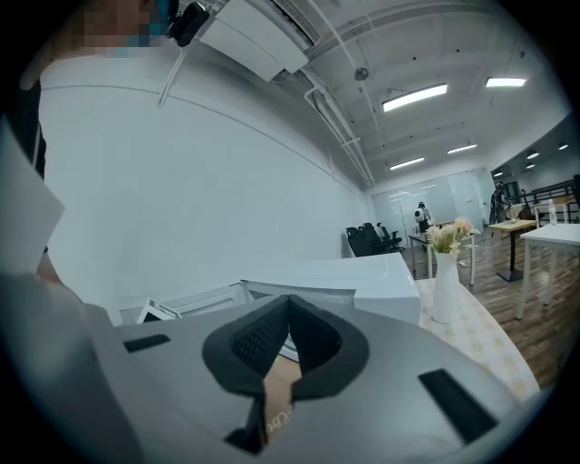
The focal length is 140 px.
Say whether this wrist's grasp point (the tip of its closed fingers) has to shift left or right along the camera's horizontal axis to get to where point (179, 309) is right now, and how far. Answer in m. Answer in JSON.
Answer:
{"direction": "left", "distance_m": 0.261}

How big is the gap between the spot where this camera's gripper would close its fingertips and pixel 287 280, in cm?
23.1

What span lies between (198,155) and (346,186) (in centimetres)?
298.1

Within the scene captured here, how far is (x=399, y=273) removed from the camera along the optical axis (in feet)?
0.69

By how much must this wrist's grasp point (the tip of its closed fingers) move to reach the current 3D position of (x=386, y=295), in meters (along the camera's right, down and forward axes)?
(0.138, 0.036, 0.044)

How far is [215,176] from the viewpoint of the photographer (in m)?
0.72

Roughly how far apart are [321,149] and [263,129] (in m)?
1.44

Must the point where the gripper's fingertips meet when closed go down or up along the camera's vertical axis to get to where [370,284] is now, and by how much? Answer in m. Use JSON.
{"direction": "down", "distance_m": 0.040}

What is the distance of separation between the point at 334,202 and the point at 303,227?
1.09 m

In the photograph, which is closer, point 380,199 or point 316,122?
point 316,122

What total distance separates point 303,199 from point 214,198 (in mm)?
902

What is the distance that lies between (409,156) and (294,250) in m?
5.67

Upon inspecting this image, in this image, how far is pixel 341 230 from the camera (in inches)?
82.38

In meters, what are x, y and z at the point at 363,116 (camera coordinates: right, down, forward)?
(1.752, -2.667, 2.432)

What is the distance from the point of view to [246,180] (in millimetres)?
894

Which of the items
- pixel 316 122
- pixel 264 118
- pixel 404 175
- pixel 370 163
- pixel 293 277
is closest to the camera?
pixel 293 277

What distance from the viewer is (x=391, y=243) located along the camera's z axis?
358.5 centimetres

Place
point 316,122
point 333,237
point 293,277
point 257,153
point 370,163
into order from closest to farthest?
point 293,277 < point 257,153 < point 333,237 < point 316,122 < point 370,163

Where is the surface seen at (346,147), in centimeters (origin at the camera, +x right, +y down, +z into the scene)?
(113.2, -163.1, 235.3)

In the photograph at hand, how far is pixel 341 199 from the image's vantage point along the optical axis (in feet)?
7.85

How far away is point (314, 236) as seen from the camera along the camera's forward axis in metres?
1.42

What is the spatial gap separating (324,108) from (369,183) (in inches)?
147.80

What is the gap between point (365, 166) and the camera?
3162 mm

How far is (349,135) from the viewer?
2028 millimetres

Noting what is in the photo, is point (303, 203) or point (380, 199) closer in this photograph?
point (303, 203)

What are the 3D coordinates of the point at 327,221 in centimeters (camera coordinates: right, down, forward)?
(50.2, -10.6, 175.9)

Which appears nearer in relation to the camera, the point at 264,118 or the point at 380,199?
the point at 264,118
